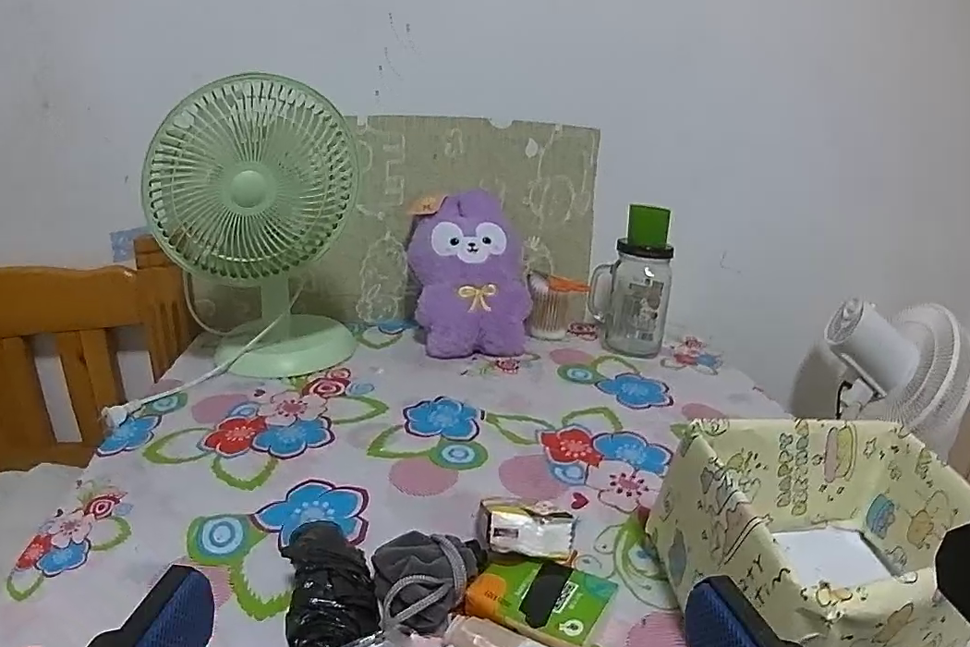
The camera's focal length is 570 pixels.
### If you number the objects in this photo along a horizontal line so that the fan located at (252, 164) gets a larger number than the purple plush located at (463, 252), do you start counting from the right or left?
right

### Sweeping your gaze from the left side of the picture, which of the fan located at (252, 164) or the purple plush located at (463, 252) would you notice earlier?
the fan

